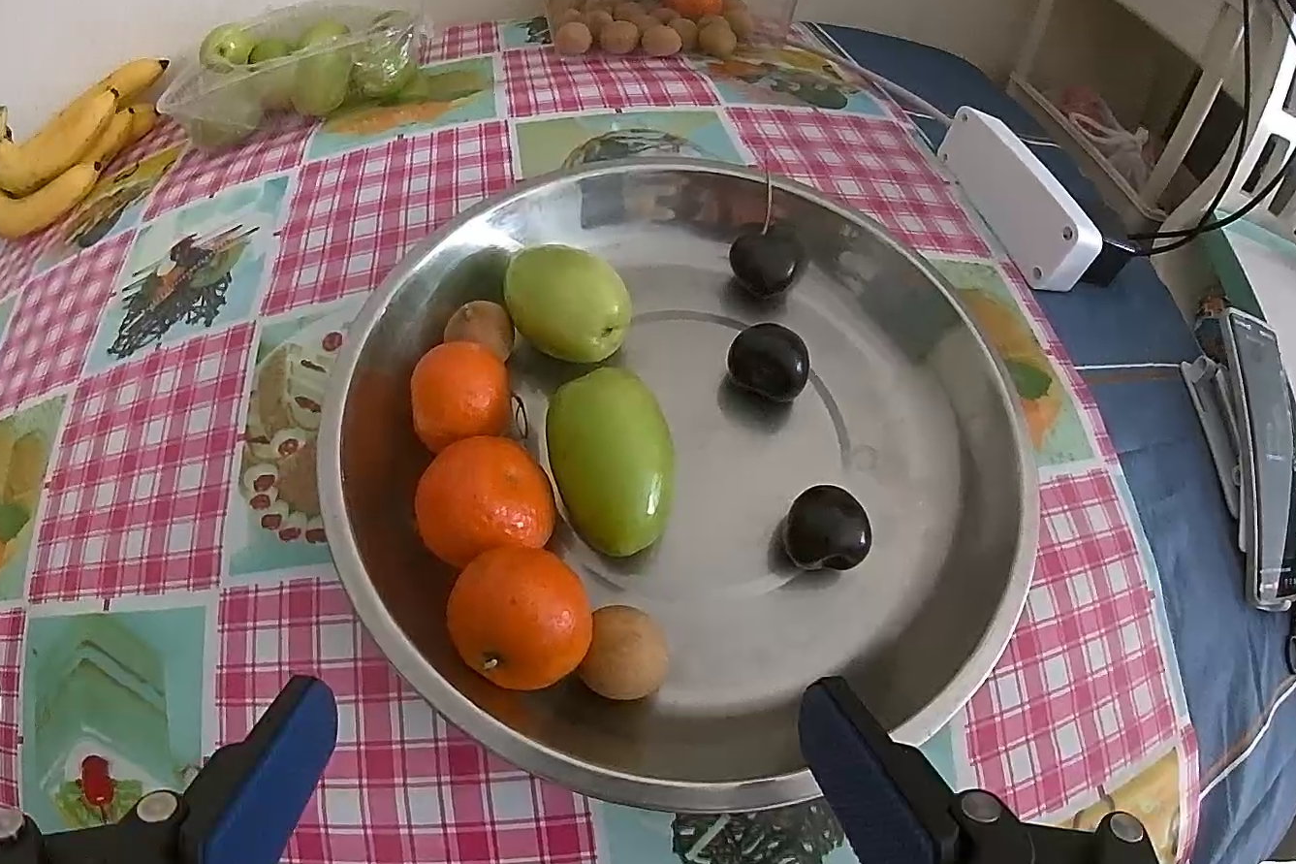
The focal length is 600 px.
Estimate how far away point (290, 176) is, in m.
0.270
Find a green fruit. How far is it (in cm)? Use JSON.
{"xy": [606, 431], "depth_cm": 16.0}
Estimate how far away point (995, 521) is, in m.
0.152
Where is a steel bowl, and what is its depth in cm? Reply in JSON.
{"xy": [907, 417], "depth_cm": 18.9}
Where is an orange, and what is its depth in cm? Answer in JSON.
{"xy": [520, 614], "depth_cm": 13.4}
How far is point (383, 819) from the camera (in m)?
0.152
